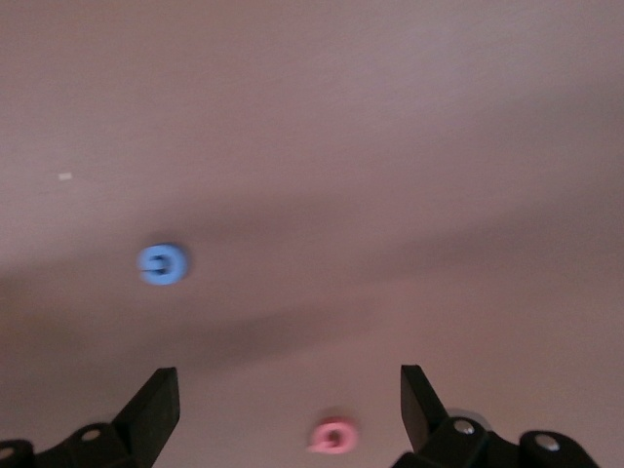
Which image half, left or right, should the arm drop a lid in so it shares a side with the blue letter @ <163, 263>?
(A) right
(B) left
(B)

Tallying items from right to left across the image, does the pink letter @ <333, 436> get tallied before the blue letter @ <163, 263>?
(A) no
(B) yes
(B)

